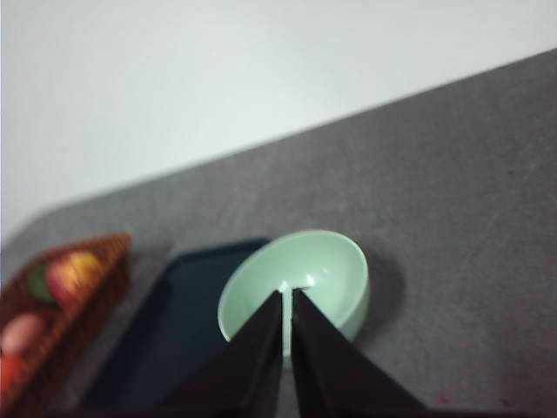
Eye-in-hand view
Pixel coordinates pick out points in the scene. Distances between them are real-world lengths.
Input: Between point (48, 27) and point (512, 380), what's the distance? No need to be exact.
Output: 87 centimetres
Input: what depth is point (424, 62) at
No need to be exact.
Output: 65 centimetres
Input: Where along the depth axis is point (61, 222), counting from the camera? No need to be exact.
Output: 89 centimetres
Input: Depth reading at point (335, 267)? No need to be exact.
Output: 38 centimetres
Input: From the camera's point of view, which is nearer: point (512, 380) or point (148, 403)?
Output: point (512, 380)
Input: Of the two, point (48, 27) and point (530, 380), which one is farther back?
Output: point (48, 27)
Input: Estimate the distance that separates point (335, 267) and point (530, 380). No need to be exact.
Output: 17 centimetres
